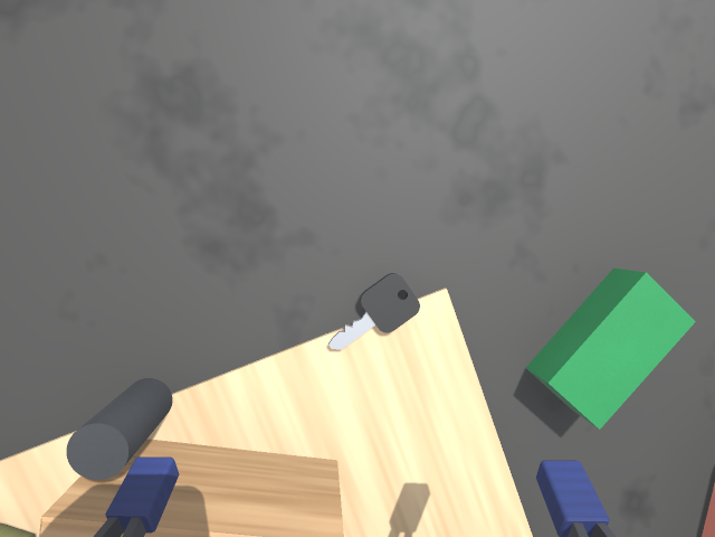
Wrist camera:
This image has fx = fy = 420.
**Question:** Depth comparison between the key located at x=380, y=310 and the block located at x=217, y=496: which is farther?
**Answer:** the key

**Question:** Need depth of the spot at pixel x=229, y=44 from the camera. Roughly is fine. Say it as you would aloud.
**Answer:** fifteen centimetres

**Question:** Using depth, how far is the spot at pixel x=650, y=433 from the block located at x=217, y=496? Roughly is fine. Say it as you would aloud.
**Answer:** eighteen centimetres

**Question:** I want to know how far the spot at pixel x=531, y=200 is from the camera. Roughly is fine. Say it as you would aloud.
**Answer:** seventeen centimetres

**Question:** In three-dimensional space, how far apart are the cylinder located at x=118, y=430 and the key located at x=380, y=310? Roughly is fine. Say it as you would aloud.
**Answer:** nine centimetres

